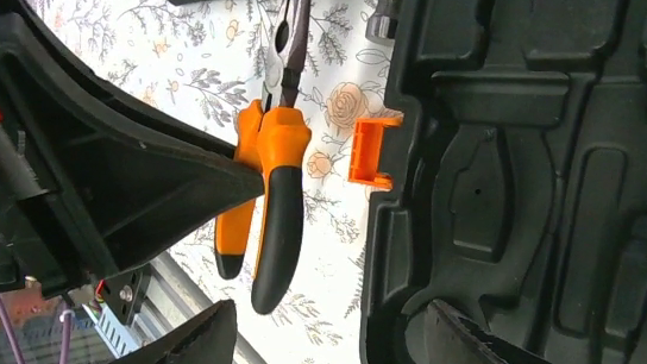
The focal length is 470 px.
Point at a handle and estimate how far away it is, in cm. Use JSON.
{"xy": [286, 133], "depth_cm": 19.0}
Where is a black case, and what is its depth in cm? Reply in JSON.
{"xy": [545, 205], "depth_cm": 20.3}
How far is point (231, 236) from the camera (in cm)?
23.4
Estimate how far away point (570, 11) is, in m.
0.177
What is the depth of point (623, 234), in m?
0.181
